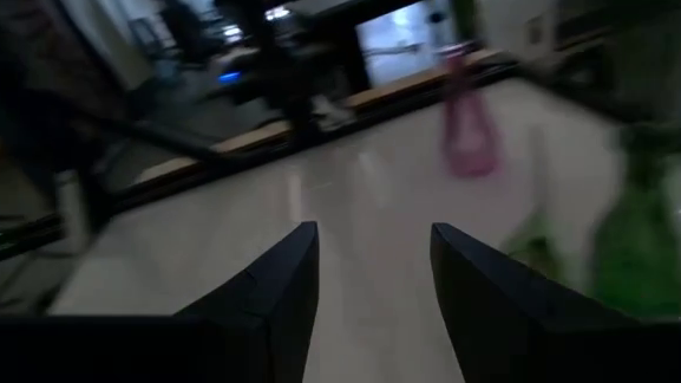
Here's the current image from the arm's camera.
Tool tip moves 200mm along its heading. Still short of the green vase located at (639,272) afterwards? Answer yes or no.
no

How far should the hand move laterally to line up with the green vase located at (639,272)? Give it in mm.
right 186

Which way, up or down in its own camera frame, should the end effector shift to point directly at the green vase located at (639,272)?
down

